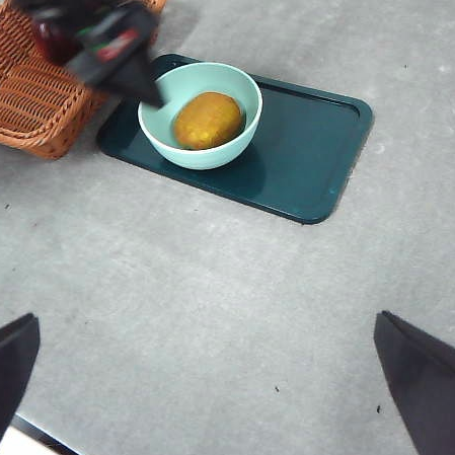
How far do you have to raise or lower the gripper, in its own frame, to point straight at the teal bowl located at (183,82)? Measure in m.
0.03 meters up

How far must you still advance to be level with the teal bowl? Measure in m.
0.39 meters

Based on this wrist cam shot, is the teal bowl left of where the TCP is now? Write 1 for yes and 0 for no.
1

